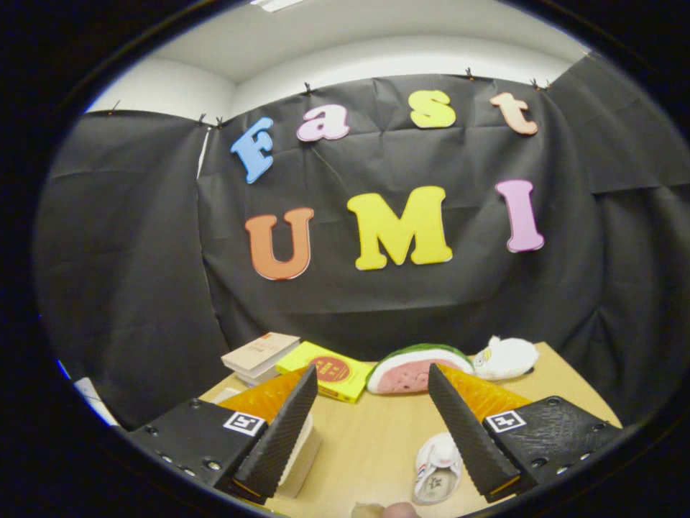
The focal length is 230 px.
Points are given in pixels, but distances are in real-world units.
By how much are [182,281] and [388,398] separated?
0.993 m

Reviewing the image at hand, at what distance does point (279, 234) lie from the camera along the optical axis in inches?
35.32

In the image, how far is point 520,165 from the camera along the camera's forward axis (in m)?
0.616

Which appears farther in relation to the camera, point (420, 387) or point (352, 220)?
point (352, 220)

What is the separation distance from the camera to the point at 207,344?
2.951 ft

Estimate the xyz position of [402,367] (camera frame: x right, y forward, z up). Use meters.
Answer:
(0.133, 0.504, -0.312)

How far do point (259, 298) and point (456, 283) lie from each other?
30.55 inches

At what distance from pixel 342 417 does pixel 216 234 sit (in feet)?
3.172

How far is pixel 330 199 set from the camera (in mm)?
829

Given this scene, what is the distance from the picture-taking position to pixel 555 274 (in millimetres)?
609

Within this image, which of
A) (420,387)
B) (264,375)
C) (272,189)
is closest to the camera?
(420,387)

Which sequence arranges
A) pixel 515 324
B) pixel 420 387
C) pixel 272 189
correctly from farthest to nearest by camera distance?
pixel 272 189
pixel 515 324
pixel 420 387

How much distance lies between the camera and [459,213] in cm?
70.9

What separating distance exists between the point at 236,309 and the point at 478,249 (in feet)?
3.450

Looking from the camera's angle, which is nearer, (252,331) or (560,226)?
(560,226)

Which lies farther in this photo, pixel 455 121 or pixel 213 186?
pixel 213 186

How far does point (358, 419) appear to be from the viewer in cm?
43.3

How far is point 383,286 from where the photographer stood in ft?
2.594

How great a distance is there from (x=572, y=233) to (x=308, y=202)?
107.4 cm

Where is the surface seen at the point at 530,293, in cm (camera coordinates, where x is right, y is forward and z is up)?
(68.2, 64.7, -14.6)

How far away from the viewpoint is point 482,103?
0.625m

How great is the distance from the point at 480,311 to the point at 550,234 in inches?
17.61

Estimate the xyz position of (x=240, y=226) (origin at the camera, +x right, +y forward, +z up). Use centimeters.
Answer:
(-47.0, 94.9, 16.1)
